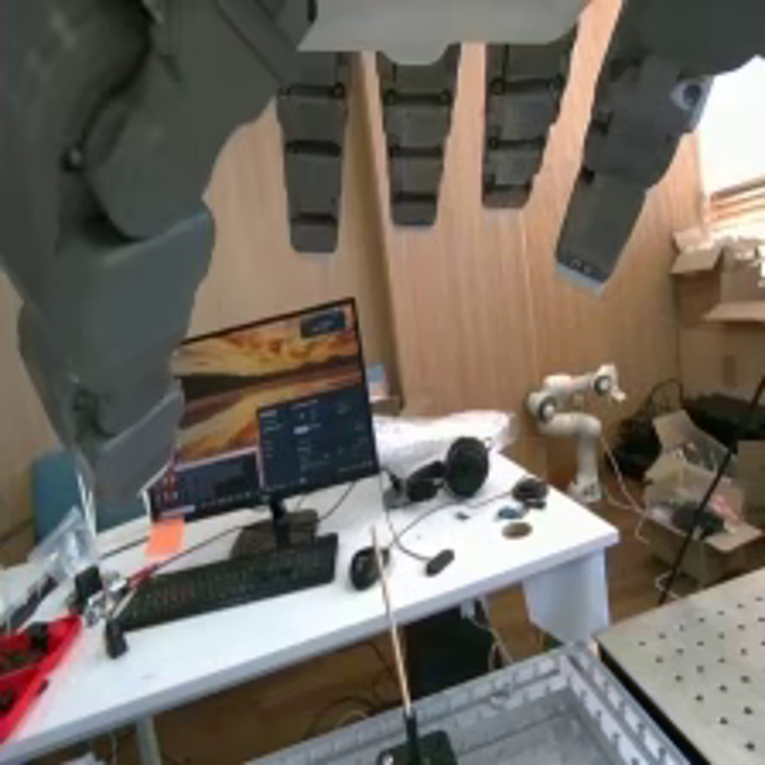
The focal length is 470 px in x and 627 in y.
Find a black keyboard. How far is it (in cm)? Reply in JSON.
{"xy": [210, 589], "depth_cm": 93.3}
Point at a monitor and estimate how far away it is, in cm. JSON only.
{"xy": [281, 408], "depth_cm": 109.8}
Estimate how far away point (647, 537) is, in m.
2.248
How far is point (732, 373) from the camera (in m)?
2.737
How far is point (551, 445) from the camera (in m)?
2.913
